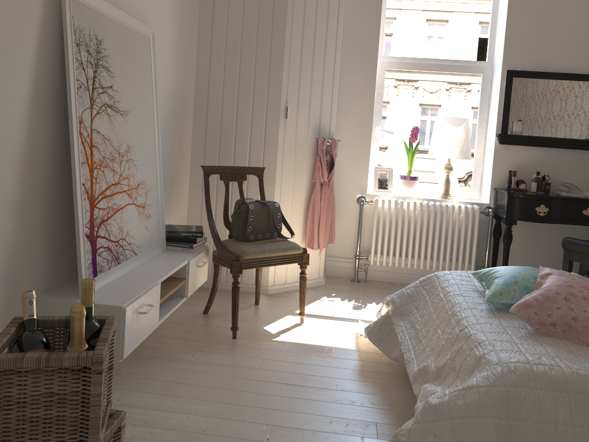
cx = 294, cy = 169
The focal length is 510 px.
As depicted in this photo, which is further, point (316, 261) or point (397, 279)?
point (397, 279)

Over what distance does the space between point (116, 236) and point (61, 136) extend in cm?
49

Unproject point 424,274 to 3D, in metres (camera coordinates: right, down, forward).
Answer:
(1.03, 0.83, 4.05)

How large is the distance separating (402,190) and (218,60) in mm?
1779

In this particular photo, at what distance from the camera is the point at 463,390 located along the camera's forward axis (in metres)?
1.39

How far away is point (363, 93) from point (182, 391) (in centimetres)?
265

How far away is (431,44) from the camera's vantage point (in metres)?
4.23

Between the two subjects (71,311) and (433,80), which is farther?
(433,80)

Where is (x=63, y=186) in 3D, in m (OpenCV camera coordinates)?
(-0.90, 0.07, 1.98)

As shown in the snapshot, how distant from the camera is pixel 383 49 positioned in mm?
4279

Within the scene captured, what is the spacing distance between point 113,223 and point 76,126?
0.47 metres

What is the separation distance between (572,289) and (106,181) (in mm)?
1792

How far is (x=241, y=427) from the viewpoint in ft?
6.23

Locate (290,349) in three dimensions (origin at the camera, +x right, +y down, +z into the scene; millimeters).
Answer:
(-19, 932, 2641)

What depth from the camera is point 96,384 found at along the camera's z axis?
4.03 ft

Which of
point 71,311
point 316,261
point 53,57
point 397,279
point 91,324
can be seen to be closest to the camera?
point 71,311

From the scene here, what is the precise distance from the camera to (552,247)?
394 centimetres

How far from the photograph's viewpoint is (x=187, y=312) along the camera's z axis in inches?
121

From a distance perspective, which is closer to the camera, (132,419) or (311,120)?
(132,419)

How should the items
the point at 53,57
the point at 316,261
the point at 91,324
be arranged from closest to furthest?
the point at 91,324 < the point at 53,57 < the point at 316,261

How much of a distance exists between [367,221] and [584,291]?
2.42m

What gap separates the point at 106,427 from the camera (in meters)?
1.39

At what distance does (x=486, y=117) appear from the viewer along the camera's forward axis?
420 centimetres
